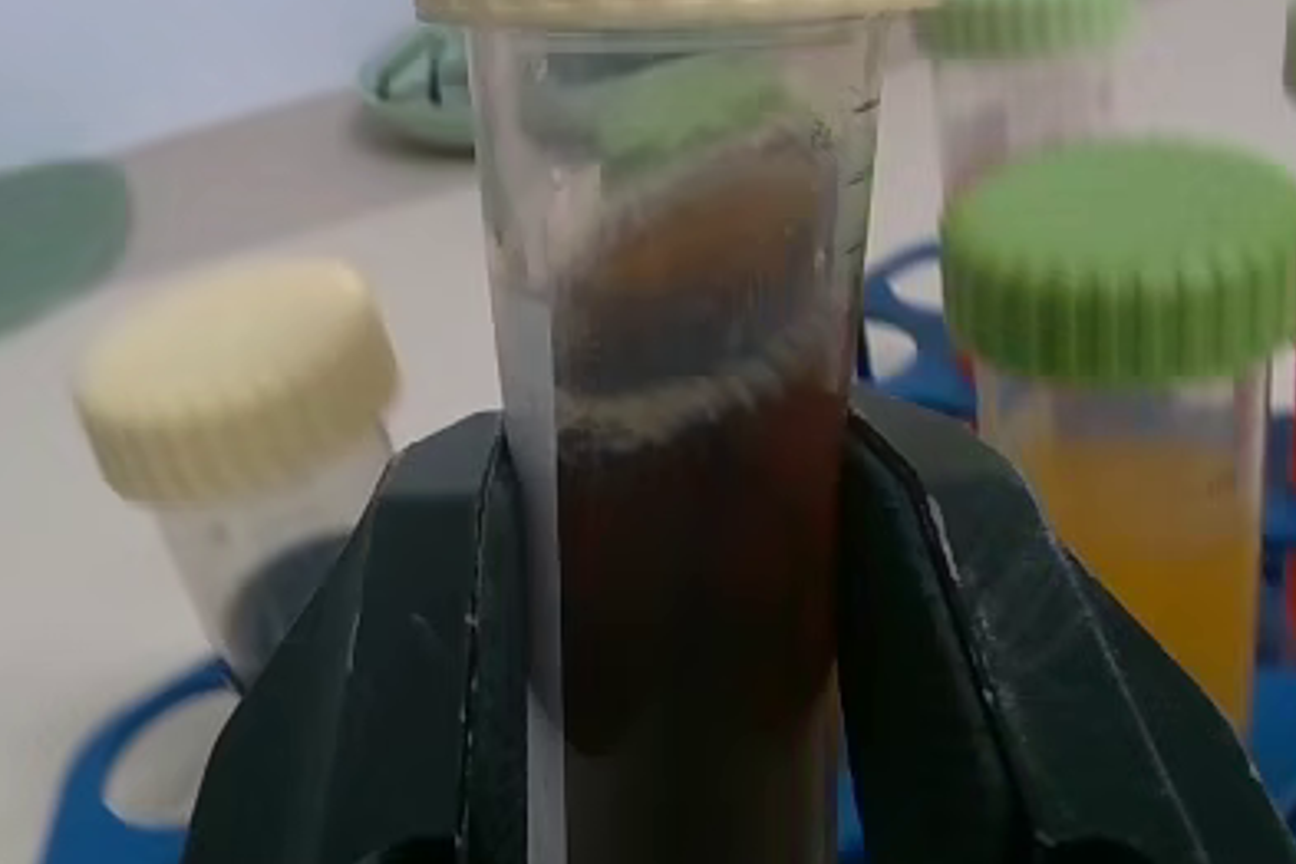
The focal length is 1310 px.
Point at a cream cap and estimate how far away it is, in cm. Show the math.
Location: (235, 380)
Edge pixels: (89, 432), (386, 333)
Span in pixels = sqrt((386 - 89)**2 + (432 - 333)**2) = 313 px
Real span ~ 3.3 cm
Distance = focal length * real span / span in pixels = 1310 * 3.3 / 313 = 13.8 cm
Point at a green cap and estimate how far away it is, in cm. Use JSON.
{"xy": [1109, 265], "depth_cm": 12.2}
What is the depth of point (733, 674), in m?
0.084
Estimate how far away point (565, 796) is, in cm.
8.8
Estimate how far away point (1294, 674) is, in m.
0.165
